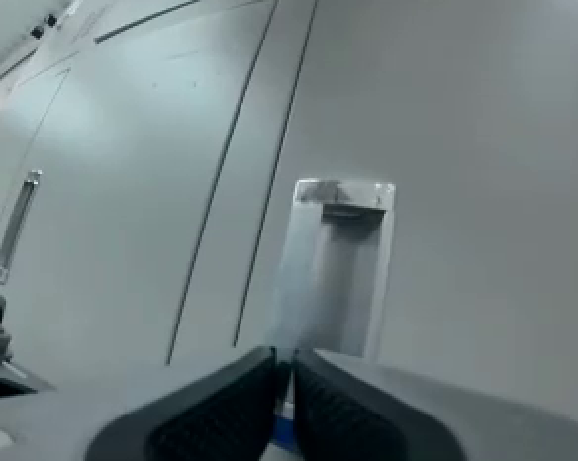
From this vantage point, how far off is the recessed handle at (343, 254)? 12.4 cm
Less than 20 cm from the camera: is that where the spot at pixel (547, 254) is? yes
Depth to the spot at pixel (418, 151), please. 11.3 cm
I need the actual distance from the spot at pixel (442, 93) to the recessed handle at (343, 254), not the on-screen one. 8.3 cm
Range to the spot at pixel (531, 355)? 8.2 cm
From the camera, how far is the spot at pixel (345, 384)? 8.6 cm
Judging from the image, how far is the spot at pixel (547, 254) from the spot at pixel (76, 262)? 24.6 cm
